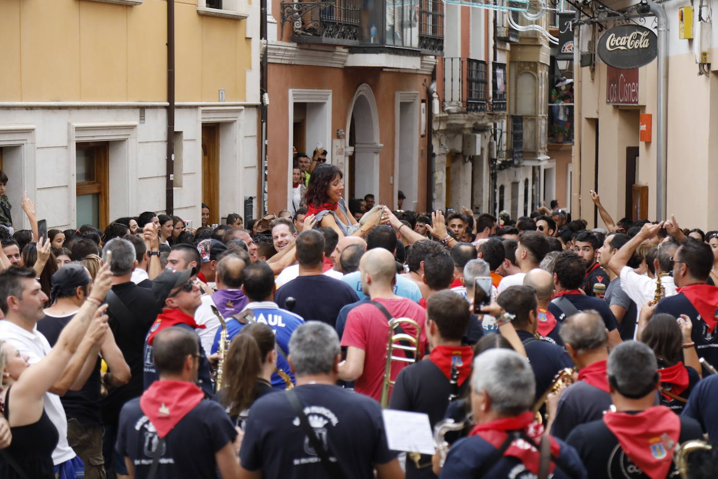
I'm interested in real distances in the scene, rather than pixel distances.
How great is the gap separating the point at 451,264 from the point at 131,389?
208 centimetres

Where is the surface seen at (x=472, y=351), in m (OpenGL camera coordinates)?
(0.55, -0.54, -10.51)

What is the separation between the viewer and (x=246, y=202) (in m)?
36.2

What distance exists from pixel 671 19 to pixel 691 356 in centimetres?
1970

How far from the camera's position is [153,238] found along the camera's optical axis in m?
17.8

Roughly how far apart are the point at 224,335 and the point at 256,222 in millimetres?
12927

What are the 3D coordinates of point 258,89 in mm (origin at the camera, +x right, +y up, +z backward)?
(-1718, 2556, -36812)

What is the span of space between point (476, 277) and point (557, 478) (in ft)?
13.2

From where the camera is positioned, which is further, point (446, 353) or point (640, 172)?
point (640, 172)

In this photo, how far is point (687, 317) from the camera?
12.9 metres

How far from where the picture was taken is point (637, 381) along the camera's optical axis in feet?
28.7

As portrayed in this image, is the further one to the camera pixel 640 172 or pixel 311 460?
pixel 640 172

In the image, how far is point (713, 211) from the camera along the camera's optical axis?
28578 millimetres

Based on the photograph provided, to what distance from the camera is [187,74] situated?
32.2m

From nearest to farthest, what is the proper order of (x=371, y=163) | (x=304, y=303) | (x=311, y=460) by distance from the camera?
1. (x=311, y=460)
2. (x=304, y=303)
3. (x=371, y=163)

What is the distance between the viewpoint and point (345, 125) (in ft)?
147

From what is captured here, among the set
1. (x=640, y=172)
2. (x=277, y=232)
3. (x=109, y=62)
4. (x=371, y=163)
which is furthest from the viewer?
(x=371, y=163)

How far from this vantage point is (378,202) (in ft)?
163

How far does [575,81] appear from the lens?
149 ft

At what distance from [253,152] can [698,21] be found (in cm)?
1074

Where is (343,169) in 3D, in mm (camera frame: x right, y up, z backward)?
(-331, 1447, -44719)

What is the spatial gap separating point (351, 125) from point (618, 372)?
130ft

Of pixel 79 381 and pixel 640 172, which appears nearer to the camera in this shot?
pixel 79 381
